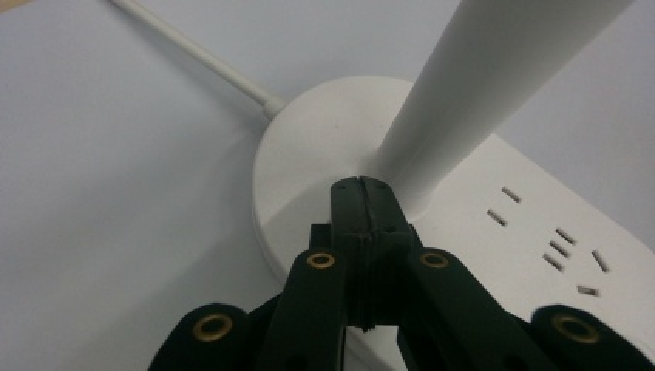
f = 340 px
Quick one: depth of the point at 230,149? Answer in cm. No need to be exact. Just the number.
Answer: 15
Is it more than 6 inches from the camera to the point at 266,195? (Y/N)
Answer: N
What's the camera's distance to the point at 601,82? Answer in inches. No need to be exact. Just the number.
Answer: 8
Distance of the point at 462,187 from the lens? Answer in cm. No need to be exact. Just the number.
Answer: 13
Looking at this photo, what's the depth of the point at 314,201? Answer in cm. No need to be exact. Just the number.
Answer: 11
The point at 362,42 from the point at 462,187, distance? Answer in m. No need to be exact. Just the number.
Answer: 0.11
